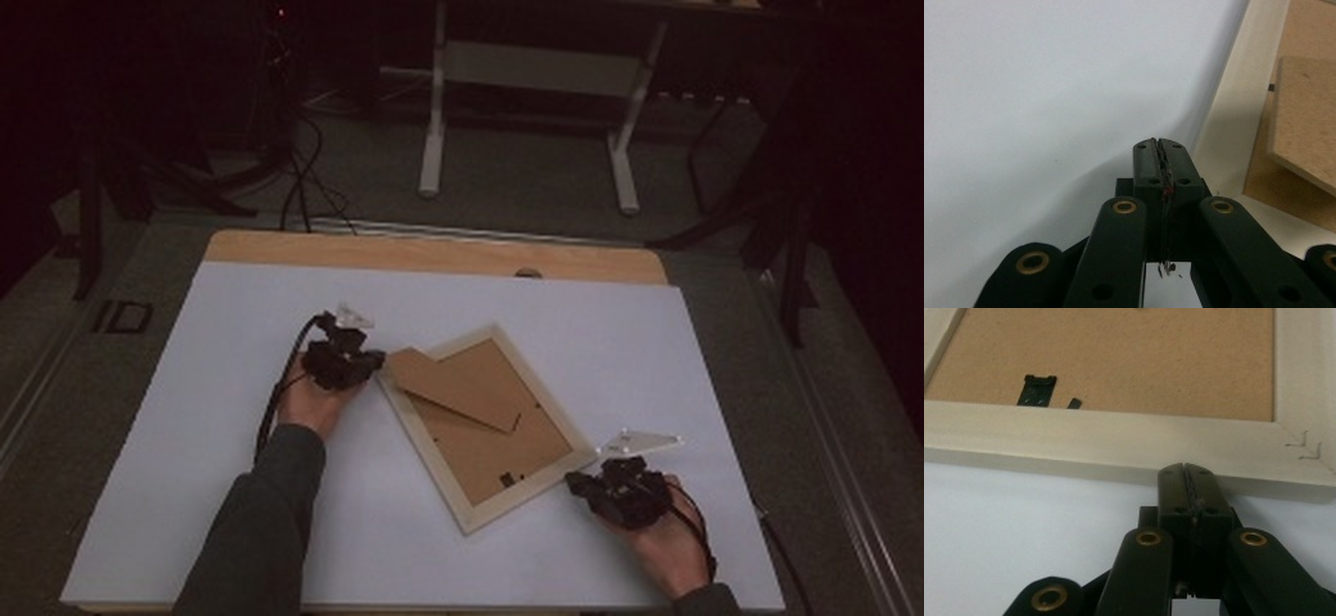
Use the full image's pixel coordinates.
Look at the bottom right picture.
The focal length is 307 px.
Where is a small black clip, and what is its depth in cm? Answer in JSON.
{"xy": [1037, 392], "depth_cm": 13.6}
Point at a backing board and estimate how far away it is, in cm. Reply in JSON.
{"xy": [1124, 351], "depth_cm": 14.6}
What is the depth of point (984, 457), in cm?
13.0
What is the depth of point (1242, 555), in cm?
6.7
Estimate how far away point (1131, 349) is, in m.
0.146
